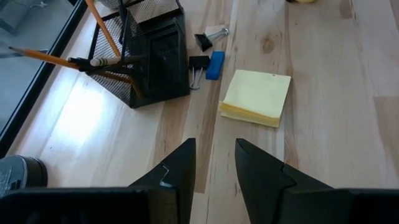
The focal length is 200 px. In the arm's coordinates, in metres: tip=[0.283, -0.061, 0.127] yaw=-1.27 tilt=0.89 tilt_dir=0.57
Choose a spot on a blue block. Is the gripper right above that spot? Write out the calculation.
Blue block: pixel (214, 64)
Where the gripper would land: (249, 187)
Error right in the picture ≈ -0.031 m
Error up in the picture ≈ 0.182 m
Picture right, in the arm's axes = (cos(yaw), sin(yaw)) = (cos(-1.27), sin(-1.27)) = (0.296, -0.955)
Picture up, in the arm's axes = (-sin(yaw), cos(yaw)) = (0.955, 0.296)
Move = error right × picture right + error up × picture up = -0.031 × (0.296, -0.955) + 0.182 × (0.955, 0.296) = (0.165, 0.083) m
Target = tip + move = (0.283, -0.061) + (0.165, 0.083) = (0.448, 0.022) m
Length of the move = √(0.165² + 0.083²) = 0.185 m
Lined up (within 0.02 m)? 0.185 ≥ 0.02, so no
